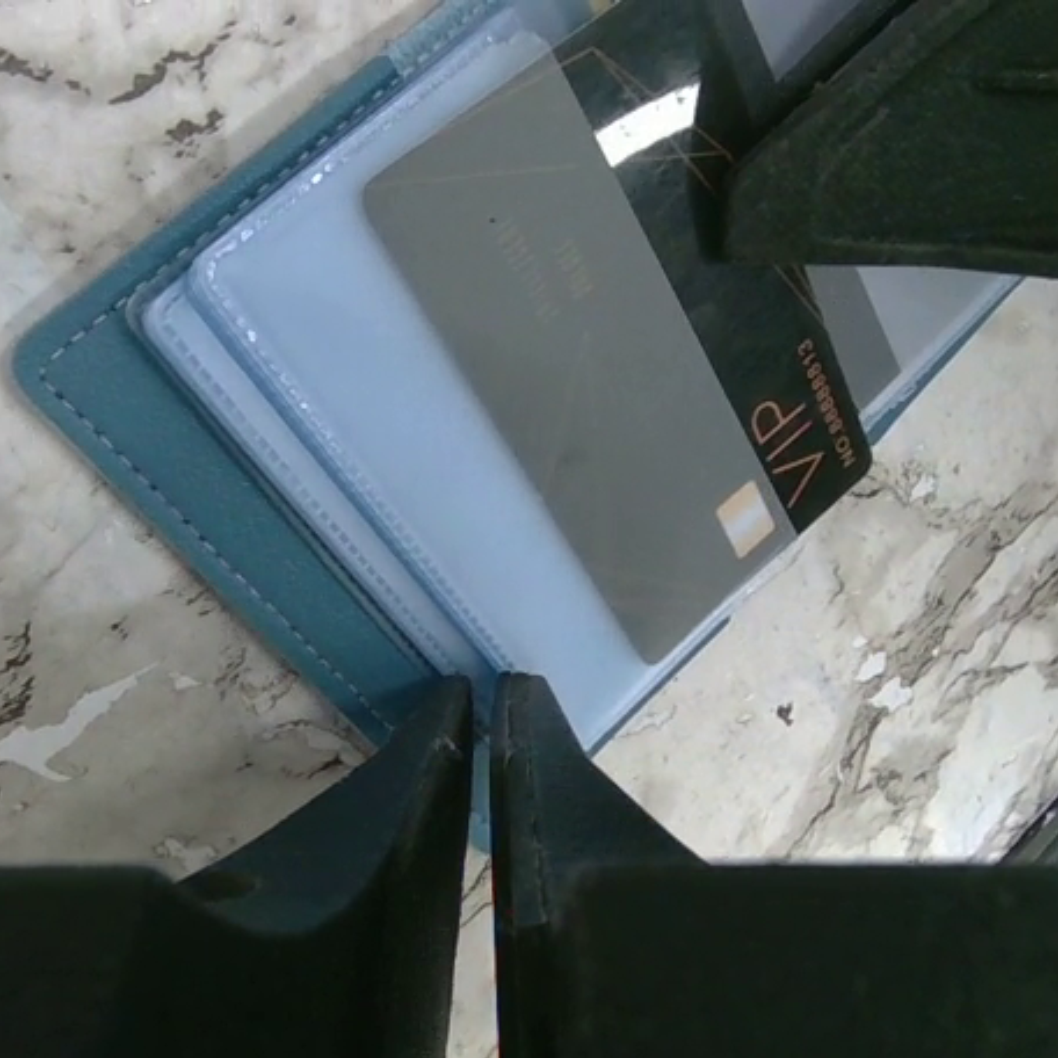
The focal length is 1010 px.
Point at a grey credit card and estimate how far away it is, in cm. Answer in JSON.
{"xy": [499, 219], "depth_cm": 12.9}
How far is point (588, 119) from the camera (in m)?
0.133
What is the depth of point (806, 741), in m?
0.202
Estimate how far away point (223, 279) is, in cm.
11.4
